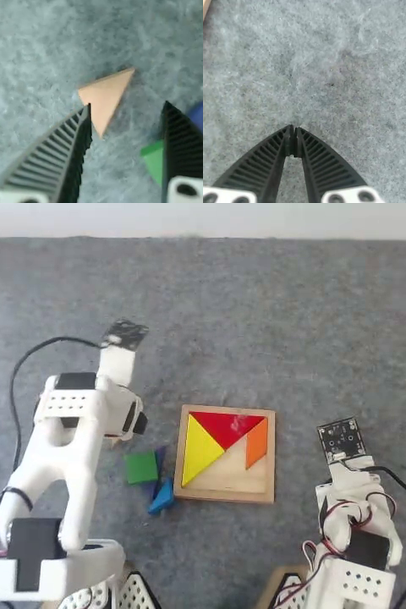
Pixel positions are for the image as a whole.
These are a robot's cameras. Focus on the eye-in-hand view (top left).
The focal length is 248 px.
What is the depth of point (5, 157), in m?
0.164
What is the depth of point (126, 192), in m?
0.170
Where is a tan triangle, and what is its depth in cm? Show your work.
Position in the image: (105, 96)
Opposite edges: (84, 86), (119, 103)
Span in the image = √((119 − 84)² + (103 − 86)²) = 39 px
Real span ≈ 2.3 cm
Distance = focal length × real span ÷ span in the image = 248 × 2.3 ÷ 39 = 14.6 cm
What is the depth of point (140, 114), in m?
0.154
